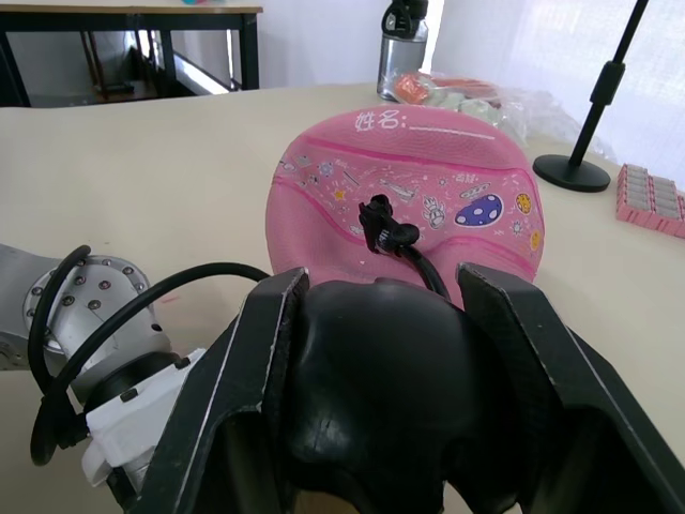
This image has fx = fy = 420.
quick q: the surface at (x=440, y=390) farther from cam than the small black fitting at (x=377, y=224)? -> No
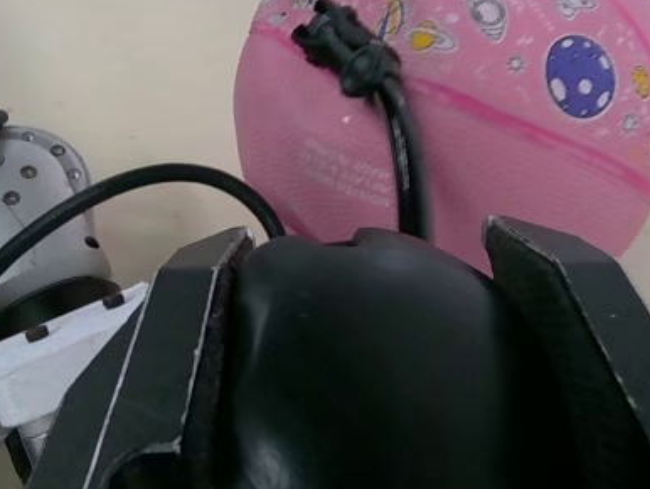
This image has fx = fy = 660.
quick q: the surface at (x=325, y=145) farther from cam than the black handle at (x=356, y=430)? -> Yes
